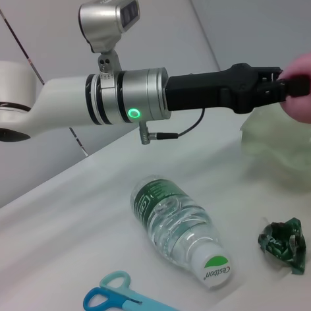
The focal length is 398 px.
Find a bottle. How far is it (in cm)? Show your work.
Location: (177, 225)
Edges: (156, 250), (208, 215)
Size in the image = √((208 - 156)² + (250 - 215)²) = 63 px
Real size ≈ 5.9 cm
Depth = focal length · real size / size in the image = 398 · 5.9 / 63 = 37.3 cm
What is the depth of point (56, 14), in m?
0.759
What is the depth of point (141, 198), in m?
0.429
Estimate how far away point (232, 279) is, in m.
0.349
